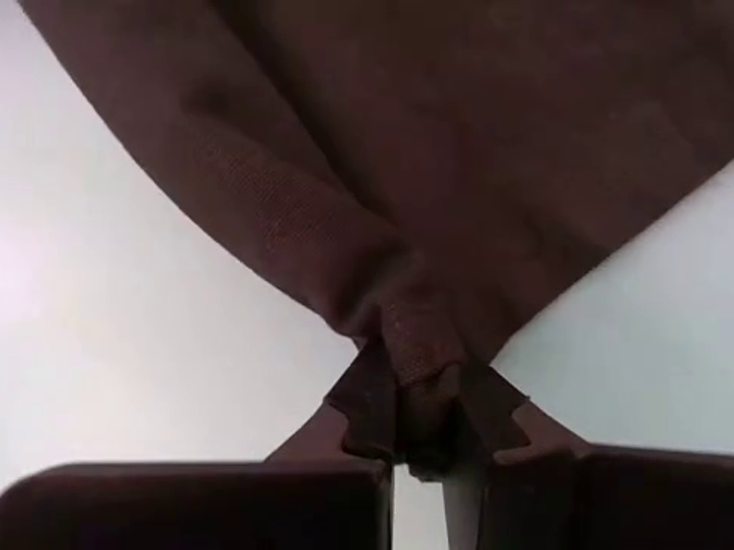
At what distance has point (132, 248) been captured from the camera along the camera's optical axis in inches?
7.64

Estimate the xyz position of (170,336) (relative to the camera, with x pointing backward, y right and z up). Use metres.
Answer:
(-0.188, -0.075, -0.024)

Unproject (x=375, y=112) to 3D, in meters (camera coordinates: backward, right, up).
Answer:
(-0.148, 0.002, 0.048)

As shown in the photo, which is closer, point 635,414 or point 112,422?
point 635,414

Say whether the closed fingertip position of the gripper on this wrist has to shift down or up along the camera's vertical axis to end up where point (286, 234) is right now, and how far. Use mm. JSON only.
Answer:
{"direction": "up", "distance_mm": 29}

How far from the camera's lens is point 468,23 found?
0.484ft

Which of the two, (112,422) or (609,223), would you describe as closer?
(609,223)

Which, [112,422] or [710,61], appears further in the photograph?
[112,422]

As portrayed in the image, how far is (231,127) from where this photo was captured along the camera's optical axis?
0.142 metres

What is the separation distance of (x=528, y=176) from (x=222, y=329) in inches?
4.59

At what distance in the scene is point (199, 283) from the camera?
18.5 centimetres

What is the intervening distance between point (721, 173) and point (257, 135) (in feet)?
0.413

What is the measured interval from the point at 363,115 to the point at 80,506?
0.132m

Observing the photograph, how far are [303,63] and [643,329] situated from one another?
0.125 meters

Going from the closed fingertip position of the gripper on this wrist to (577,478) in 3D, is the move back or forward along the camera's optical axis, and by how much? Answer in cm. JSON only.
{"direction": "back", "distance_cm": 6.3}

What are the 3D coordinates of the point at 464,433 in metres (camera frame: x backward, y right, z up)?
(-0.075, 0.014, -0.024)

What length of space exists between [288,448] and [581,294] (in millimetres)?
105

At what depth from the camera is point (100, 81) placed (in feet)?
0.491

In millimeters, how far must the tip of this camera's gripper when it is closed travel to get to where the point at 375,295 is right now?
16

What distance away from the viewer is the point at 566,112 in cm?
14.1

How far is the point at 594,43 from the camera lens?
0.140m

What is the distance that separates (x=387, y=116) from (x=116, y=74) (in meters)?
0.083

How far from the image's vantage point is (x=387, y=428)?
6.7 centimetres

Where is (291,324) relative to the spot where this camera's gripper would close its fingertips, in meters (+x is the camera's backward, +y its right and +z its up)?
(-0.065, -0.034, 0.002)

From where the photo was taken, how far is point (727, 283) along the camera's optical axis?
0.431 feet
